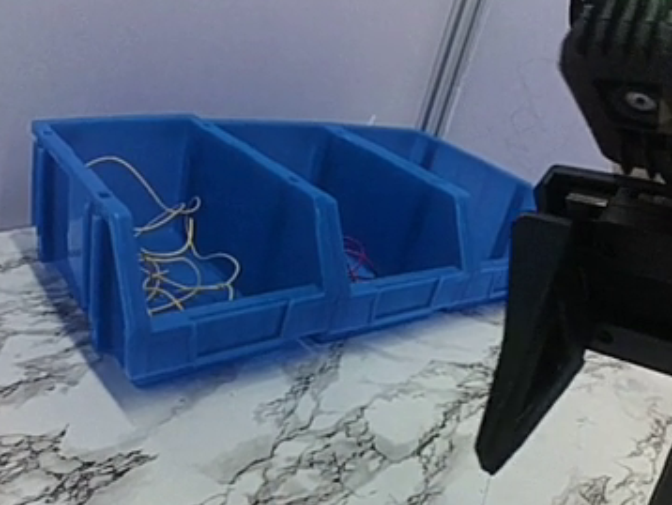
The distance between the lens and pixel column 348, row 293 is 444 mm.
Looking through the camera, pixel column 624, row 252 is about 182 mm away.
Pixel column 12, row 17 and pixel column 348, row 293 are 381 mm apart.
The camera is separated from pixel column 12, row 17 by 487 mm.
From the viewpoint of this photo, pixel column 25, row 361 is 384 mm away.
